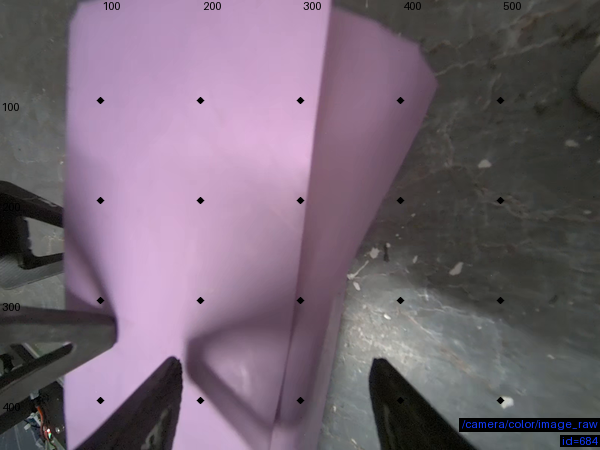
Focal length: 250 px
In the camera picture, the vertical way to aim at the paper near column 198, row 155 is up.
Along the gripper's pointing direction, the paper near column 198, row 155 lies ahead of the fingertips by 0.9 cm.
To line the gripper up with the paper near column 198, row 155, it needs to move 2.1 cm to the left.
